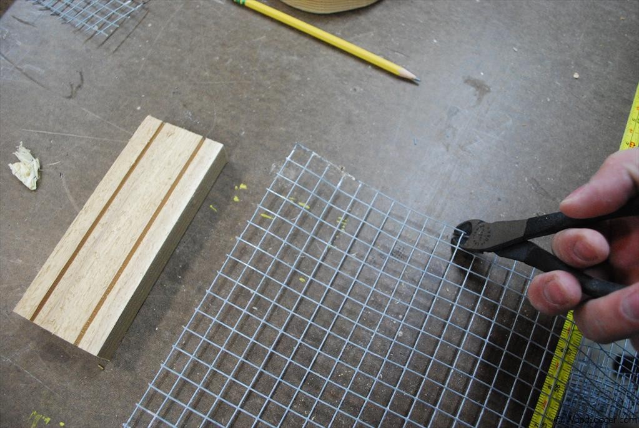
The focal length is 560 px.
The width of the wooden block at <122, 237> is 7 cm.
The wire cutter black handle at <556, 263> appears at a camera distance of 34 cm.
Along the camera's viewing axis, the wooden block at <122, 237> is 40 cm out.
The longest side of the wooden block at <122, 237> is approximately 17 cm.
